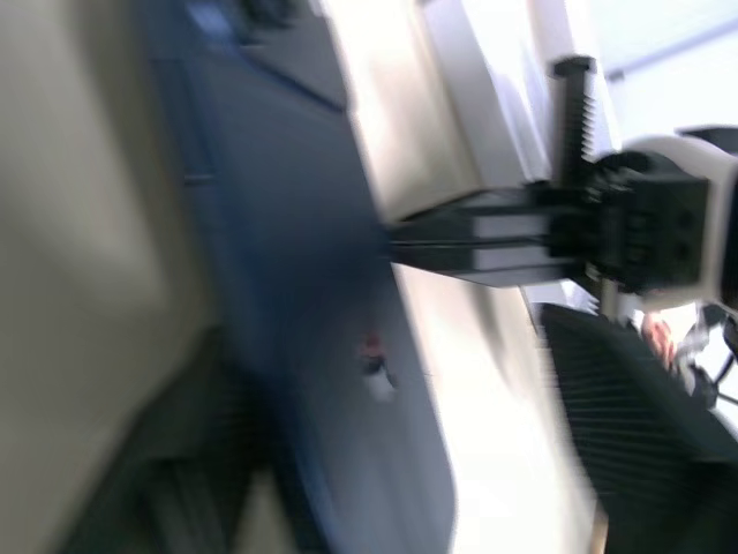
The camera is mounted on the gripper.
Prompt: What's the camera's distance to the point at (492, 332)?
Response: 21 cm.

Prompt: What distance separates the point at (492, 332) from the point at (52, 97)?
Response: 19 cm.

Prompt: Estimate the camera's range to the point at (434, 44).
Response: 21 cm.

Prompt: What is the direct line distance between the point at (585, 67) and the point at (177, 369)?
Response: 15 cm.

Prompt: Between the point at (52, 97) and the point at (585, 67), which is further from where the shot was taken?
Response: The point at (585, 67).

